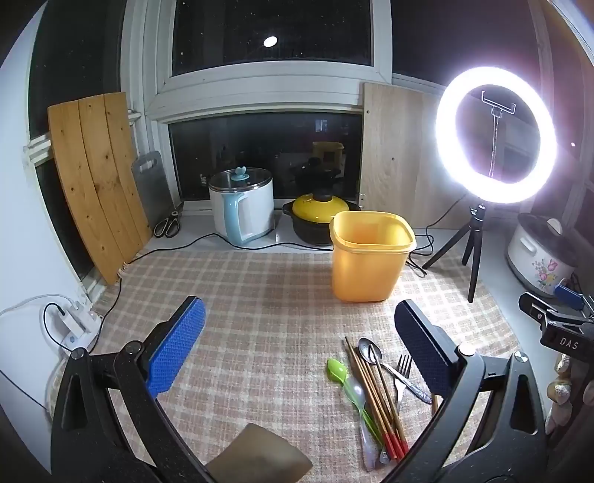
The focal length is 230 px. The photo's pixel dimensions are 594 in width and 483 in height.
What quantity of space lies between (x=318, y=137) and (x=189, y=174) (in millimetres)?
445

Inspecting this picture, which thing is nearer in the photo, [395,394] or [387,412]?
[387,412]

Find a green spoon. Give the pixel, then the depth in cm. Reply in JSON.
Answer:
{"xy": [340, 372], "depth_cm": 29.4}

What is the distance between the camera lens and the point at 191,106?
1.715 feet

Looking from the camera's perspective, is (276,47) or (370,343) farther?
(276,47)

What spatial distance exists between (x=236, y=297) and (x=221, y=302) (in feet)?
0.105

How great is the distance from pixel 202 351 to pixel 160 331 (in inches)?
11.99

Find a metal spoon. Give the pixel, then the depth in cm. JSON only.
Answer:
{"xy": [369, 351], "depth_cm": 31.9}

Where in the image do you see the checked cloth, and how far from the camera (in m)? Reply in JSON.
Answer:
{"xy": [260, 320], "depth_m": 0.383}

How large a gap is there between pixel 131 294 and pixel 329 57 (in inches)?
30.24

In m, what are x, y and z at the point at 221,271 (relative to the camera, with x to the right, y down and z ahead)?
(-0.170, 0.081, 0.485)

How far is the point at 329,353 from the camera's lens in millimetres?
328

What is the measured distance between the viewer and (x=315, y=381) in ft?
0.941

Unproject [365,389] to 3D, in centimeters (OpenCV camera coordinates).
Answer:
(9.6, 22.0, 26.4)

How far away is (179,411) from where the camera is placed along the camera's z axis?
0.731ft

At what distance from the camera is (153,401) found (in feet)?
0.140

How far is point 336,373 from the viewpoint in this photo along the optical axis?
0.290 metres

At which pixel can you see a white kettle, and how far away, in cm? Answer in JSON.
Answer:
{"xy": [243, 208], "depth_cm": 52.3}

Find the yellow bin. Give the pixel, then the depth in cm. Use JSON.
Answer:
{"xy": [371, 256], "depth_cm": 34.0}

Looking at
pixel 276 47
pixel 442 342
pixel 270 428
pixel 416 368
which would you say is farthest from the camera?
pixel 276 47

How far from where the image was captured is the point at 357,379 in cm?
28.4

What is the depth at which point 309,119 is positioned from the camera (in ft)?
1.995

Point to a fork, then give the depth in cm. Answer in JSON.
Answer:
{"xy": [403, 368], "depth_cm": 28.8}
